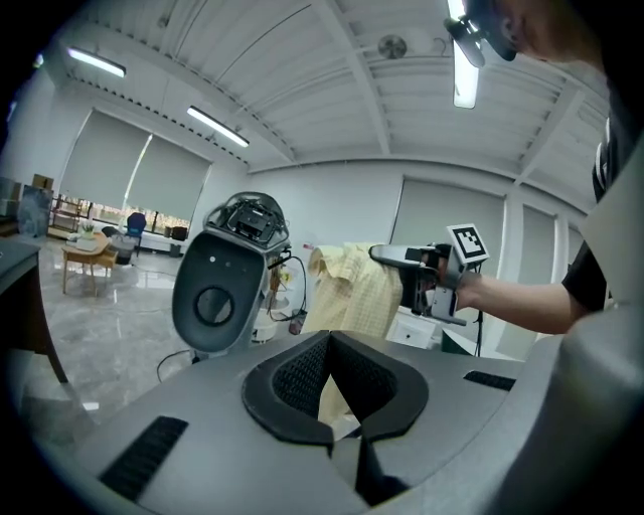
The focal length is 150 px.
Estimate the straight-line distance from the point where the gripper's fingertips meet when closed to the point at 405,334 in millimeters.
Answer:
1537

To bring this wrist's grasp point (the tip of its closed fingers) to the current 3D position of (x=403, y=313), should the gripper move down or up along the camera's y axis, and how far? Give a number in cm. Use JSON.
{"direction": "down", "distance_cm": 48.1}

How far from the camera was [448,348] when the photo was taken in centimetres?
103.9

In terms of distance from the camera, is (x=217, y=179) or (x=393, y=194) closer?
(x=393, y=194)

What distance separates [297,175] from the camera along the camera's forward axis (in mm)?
2892

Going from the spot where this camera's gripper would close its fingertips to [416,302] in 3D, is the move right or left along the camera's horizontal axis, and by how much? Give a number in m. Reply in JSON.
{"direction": "right", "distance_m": 0.136}

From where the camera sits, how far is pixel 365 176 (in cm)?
223.0

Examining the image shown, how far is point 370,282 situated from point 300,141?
3067 mm

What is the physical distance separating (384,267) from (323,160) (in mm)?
2834

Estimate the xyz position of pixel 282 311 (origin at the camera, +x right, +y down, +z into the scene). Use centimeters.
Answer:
(-41.5, 52.5, 139.1)

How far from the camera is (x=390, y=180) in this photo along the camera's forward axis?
204.5 centimetres

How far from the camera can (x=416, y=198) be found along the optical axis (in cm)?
192.8

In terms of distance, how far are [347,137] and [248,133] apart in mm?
1940

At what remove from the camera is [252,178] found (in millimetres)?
3700

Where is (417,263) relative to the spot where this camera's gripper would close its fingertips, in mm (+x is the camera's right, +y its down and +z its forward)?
(128, -44, 96)

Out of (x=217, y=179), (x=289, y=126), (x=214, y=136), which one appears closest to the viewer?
(x=289, y=126)

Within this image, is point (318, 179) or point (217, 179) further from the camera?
point (217, 179)

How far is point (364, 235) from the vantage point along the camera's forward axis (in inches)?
83.87

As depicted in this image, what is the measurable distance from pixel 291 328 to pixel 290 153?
10.199 ft

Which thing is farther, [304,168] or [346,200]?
[304,168]

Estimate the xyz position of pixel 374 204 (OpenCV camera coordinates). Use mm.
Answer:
(727, -770, 2120)

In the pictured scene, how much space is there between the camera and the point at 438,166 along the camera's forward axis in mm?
1722

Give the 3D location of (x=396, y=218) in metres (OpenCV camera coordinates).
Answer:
(1.018, -0.544, 2.021)

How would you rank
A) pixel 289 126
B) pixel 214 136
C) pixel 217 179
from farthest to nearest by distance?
pixel 217 179
pixel 214 136
pixel 289 126

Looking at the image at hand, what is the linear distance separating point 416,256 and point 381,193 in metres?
2.21

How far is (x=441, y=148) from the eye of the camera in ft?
4.95

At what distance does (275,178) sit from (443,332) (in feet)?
13.16
